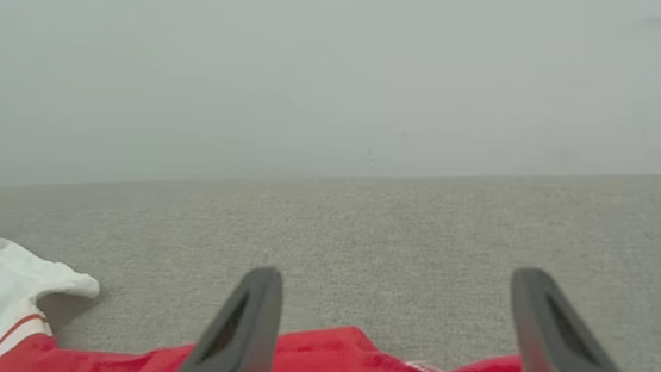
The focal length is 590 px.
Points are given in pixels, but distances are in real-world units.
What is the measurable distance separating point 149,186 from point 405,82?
0.259 meters

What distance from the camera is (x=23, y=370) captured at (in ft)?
1.000

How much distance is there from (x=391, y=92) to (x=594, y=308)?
1.157 ft

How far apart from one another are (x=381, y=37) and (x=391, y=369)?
39.3cm

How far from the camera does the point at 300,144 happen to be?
64.5 cm

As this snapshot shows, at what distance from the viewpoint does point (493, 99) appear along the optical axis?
571mm

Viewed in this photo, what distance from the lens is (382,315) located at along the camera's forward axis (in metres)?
0.306

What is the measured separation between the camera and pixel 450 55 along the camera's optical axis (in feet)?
1.843

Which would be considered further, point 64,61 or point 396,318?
point 64,61

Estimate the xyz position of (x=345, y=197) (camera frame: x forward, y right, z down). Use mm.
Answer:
(442, 12, 9)

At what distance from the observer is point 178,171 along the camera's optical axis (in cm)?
70.0

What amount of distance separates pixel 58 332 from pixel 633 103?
1.670ft

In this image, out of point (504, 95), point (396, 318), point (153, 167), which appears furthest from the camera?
point (153, 167)

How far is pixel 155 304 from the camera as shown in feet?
1.130

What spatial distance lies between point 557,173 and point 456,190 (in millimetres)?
217

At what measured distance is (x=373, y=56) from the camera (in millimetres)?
581

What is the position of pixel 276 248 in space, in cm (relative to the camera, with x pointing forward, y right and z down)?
(38.3, -3.4, 4.1)

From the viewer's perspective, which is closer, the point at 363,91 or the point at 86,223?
the point at 86,223

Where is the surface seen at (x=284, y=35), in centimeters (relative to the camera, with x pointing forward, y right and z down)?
(59.3, -4.3, -14.4)

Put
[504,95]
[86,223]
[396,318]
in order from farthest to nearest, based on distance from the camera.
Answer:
[504,95]
[86,223]
[396,318]

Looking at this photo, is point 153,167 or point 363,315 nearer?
point 363,315

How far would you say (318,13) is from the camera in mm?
575

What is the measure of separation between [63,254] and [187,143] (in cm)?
27.8
